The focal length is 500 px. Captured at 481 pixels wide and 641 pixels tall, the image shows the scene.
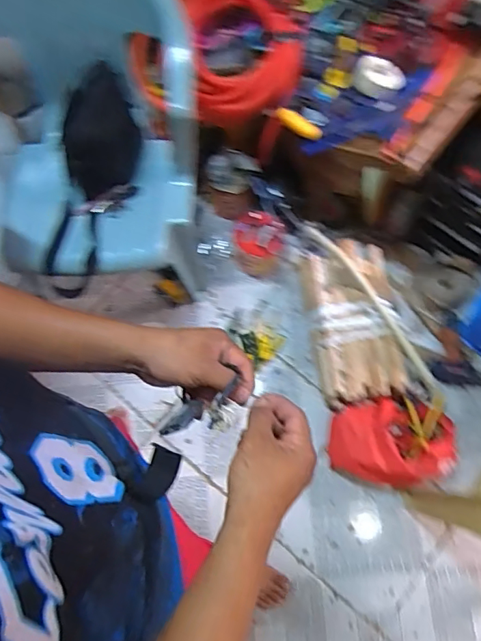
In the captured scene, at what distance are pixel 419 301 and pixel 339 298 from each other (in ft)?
1.051

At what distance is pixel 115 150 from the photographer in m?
1.157

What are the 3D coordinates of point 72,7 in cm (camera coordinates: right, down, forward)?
(-37.7, -69.9, 110.8)

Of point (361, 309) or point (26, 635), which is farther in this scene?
point (361, 309)

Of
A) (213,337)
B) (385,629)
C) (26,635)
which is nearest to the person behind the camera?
(26,635)

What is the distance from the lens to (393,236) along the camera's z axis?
1.572 meters

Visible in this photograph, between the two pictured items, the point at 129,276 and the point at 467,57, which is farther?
the point at 129,276

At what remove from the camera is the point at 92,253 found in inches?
46.67

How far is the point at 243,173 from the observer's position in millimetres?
1455

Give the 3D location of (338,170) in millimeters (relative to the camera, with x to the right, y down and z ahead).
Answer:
(248, -380, 1255)

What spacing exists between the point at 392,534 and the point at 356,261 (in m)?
0.763

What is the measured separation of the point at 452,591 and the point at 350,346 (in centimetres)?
70.5

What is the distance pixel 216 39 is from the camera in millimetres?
1316

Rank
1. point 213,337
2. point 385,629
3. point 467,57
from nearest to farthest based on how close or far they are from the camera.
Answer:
point 213,337
point 467,57
point 385,629

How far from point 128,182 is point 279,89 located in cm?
42.2

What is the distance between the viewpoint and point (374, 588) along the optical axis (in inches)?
51.97

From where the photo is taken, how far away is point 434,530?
4.486 ft

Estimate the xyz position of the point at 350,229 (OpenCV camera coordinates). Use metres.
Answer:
(0.359, -0.297, 1.610)

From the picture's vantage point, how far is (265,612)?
1.303 m

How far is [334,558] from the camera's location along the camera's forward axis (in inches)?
52.72

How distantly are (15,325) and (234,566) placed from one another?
31.1 centimetres

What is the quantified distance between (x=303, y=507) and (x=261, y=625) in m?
0.313

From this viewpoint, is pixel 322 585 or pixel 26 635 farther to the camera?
pixel 322 585
